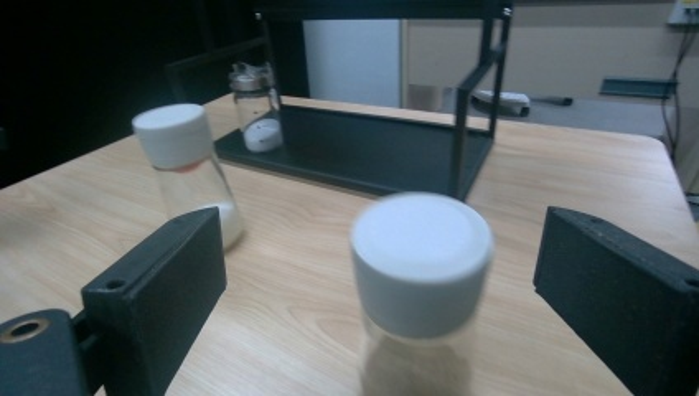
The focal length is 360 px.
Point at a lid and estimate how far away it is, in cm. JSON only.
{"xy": [421, 235], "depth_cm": 12.2}
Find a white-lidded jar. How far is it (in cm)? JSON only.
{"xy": [170, 127], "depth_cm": 24.2}
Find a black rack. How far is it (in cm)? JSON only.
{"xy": [375, 154], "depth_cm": 45.7}
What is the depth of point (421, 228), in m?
0.124
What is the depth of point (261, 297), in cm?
27.5
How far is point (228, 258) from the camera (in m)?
0.318
